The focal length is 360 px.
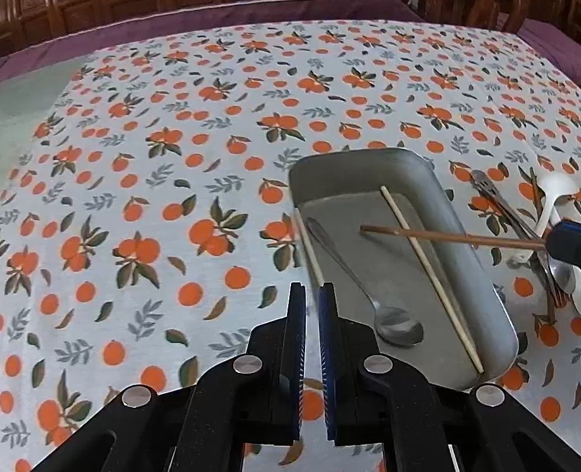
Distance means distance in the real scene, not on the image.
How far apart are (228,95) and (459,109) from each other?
320 mm

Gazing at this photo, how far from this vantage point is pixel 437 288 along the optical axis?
0.27 meters

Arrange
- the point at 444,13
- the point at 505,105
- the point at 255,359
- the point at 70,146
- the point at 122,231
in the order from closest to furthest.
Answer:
1. the point at 255,359
2. the point at 122,231
3. the point at 70,146
4. the point at 505,105
5. the point at 444,13

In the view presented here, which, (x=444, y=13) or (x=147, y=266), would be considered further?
(x=444, y=13)

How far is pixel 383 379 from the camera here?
7.5 cm

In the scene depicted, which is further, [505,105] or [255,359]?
[505,105]

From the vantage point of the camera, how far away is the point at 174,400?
0.08 m

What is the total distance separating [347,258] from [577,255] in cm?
18.2

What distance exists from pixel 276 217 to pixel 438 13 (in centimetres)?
97.4

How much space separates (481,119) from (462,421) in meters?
0.46

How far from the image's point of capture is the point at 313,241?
303 mm

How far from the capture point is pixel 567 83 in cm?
51.2

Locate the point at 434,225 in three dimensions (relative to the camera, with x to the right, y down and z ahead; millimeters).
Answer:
(123, -8, 290)

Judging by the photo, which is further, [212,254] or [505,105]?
[505,105]

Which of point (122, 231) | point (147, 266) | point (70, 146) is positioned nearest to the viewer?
point (147, 266)

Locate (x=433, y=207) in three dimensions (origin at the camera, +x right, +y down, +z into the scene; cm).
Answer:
(12.2, -2.3, 28.9)

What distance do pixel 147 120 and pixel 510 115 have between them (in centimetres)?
51.1

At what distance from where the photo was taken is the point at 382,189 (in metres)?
0.33

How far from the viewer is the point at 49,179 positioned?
36.9 cm

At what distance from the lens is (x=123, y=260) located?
29.9 cm

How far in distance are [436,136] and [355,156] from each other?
15.9 cm

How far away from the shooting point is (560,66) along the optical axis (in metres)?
0.77

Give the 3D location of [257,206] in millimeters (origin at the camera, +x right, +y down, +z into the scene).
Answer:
(-31, -28, 334)
